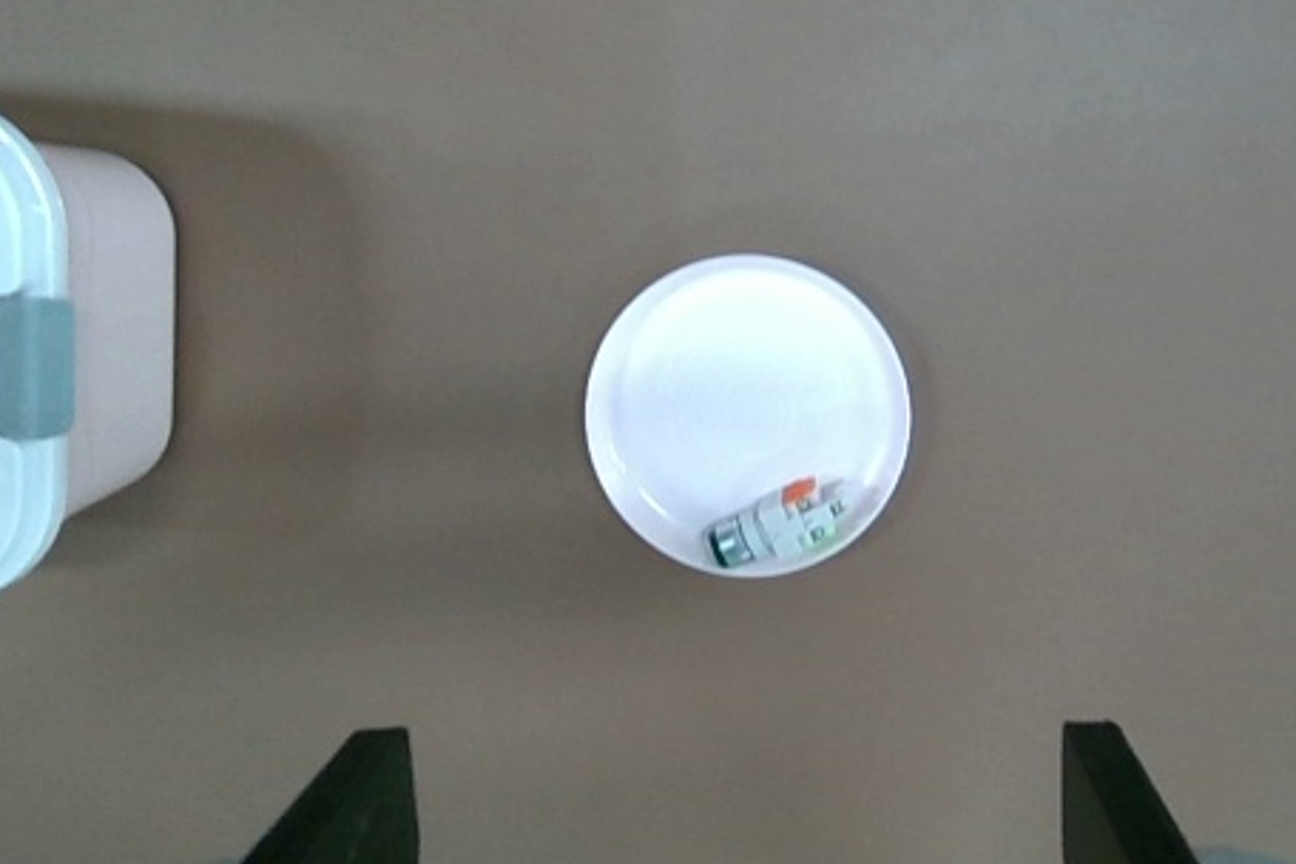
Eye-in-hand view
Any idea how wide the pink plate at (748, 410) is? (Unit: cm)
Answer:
18.5 centimetres or so.
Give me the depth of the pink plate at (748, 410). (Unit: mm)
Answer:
Estimated at 631 millimetres.
